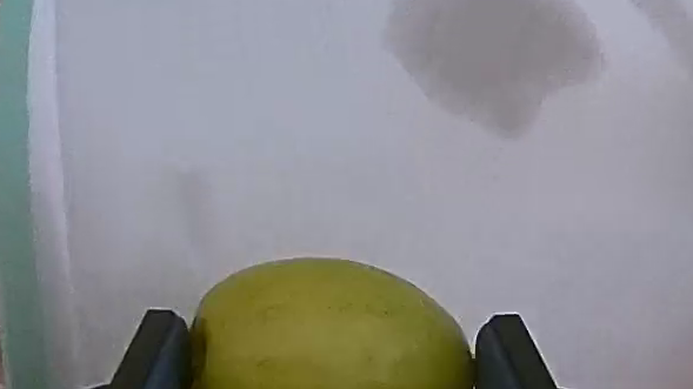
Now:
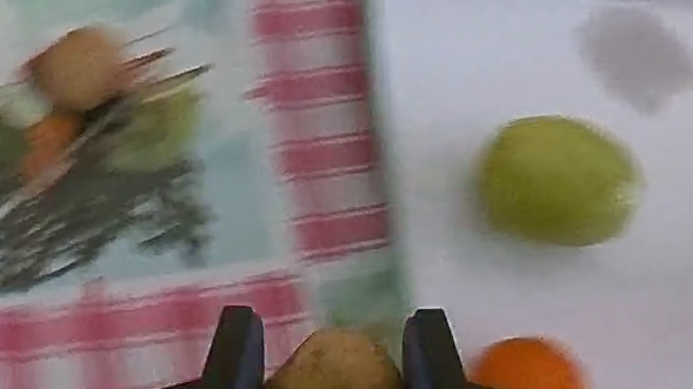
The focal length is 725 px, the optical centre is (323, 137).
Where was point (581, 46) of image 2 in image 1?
[402, 25]
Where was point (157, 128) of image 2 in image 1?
out of view
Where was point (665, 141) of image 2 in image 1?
[533, 169]
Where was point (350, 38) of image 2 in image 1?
hidden
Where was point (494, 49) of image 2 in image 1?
[247, 46]
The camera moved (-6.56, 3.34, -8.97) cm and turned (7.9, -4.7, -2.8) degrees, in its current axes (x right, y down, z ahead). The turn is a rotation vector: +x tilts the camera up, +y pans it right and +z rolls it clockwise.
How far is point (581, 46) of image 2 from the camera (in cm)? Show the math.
In image 1: (402, 25)
Lens distortion: too large to triangulate
Estimated depth ≈ 26.5 cm
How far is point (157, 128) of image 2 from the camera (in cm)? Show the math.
In image 1: out of view, so can't triangulate
Estimated depth ≈ 23.1 cm
